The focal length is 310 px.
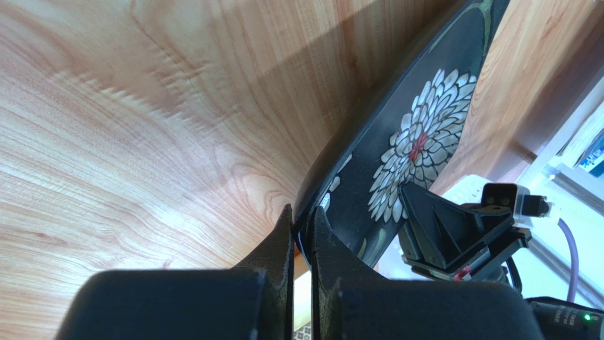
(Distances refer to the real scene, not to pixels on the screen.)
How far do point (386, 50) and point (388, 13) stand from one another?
0.071 feet

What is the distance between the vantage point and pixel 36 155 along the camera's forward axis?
10.6 centimetres

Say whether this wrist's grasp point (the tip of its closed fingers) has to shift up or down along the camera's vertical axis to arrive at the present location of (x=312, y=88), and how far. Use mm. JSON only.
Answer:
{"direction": "up", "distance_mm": 63}

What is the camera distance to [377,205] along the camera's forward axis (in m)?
0.23

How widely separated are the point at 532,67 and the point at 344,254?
35.5 cm

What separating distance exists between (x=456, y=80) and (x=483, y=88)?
0.358 ft

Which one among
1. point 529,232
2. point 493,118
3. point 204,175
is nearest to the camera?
point 204,175

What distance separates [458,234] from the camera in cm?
28.1

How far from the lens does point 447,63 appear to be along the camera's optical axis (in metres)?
0.18

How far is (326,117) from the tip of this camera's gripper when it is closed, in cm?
6.4

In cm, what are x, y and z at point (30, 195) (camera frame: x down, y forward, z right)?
(0.8, 11.4, -10.4)

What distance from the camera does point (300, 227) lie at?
116 millimetres

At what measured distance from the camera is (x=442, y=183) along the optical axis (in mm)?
433

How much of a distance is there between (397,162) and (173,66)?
16.2 centimetres

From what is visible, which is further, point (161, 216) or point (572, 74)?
point (572, 74)

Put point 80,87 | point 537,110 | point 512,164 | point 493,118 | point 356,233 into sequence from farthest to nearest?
1. point 512,164
2. point 537,110
3. point 493,118
4. point 356,233
5. point 80,87

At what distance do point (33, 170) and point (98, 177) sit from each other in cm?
2.1

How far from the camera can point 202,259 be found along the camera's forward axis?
0.21 m

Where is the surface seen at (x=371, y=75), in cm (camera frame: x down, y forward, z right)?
(-5.7, 18.0, 3.8)

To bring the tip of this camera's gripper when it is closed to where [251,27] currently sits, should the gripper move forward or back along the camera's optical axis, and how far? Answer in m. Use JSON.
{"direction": "back", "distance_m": 0.031}

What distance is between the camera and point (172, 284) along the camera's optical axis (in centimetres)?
3.3

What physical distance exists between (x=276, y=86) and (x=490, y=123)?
32.9 cm

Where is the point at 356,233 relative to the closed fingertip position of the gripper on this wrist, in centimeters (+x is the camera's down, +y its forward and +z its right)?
(2.5, 7.5, 3.7)

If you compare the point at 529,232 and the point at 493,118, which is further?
the point at 493,118

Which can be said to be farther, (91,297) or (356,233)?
(356,233)

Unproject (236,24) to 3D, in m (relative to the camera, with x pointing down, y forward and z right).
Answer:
(-0.056, 0.115, -0.026)

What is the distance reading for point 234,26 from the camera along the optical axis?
11.4cm
